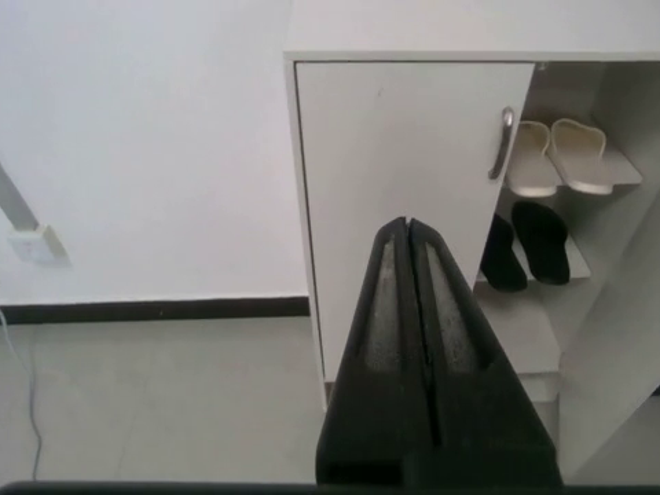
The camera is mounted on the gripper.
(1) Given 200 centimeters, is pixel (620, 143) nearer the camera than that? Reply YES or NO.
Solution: YES
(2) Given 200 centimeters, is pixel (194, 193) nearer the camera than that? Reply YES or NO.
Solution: YES
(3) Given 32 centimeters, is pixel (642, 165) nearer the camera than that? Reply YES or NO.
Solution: NO
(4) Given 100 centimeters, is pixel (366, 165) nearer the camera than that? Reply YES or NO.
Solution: YES
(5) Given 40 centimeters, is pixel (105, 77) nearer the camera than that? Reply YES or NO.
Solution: NO
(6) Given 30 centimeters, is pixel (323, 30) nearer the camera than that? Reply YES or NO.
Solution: NO
